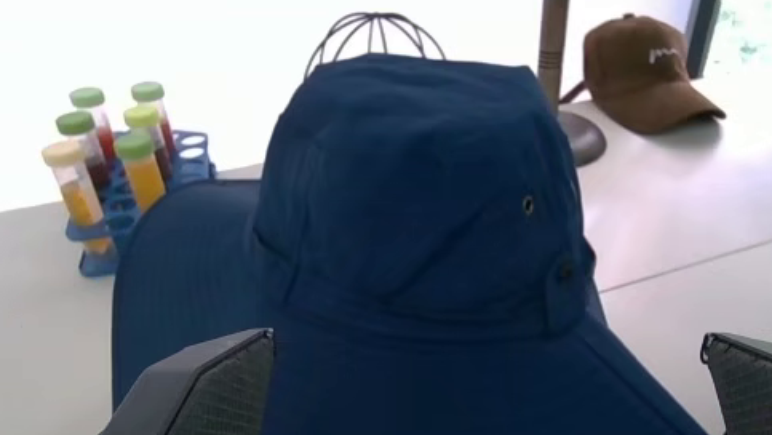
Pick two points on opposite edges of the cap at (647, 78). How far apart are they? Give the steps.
Physical span ≈ 11.7 cm
Edge pixels: (596, 105), (683, 60)
Apparent span = √((683 − 596)² + (105 − 60)²) = 98 px
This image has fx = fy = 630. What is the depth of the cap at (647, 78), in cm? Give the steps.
Distance = focal length × physical span / apparent span = 630 × 11.7 / 98 = 75.2 cm
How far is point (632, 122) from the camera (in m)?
0.765
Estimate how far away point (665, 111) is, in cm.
74.8
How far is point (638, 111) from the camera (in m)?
0.763
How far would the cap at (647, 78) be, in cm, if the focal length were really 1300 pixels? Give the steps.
Distance = focal length × physical span / apparent span = 1300 × 11.7 / 98 = 155.2 cm
